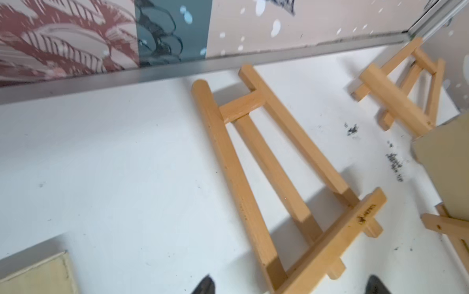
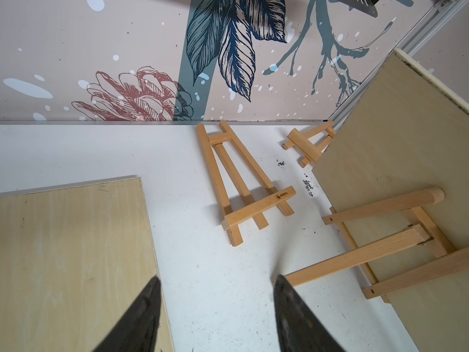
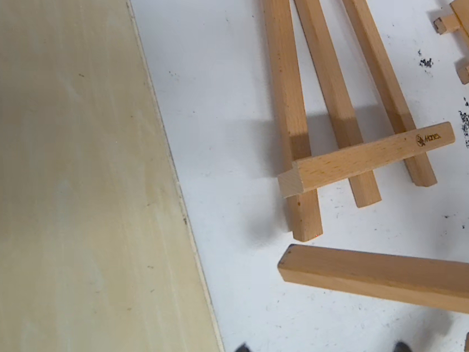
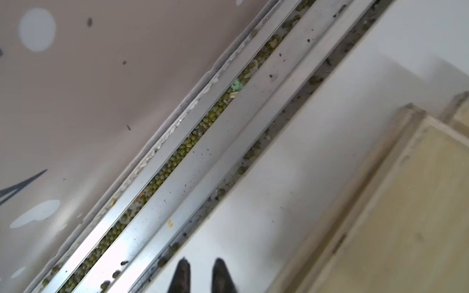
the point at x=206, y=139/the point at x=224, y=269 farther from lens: The point at x=206, y=139
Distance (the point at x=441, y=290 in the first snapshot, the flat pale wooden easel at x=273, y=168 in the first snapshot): 11.8 in
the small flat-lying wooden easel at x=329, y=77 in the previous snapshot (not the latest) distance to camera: 12.4 in
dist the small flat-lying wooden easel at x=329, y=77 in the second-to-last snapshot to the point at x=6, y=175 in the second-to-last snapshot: 9.1 in
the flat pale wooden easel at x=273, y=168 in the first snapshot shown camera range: 12.7 in
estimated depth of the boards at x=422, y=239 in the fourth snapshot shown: 4.4 in
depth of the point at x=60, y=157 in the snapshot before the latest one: 8.6 in
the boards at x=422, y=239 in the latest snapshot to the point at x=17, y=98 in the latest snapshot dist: 6.1 in
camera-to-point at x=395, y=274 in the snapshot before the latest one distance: 6.6 in
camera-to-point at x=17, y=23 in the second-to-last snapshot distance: 8.8 in
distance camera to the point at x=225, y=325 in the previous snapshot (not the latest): 9.9 in
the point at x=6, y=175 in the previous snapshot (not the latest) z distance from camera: 8.2 in
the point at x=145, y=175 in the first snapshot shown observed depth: 11.9 in
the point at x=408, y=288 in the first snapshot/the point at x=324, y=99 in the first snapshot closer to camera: The point at x=408, y=288 in the first snapshot
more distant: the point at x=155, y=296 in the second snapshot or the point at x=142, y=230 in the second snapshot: The point at x=142, y=230 in the second snapshot
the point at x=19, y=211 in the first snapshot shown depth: 10.5 in
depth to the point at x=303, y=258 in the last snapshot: 5.1 in
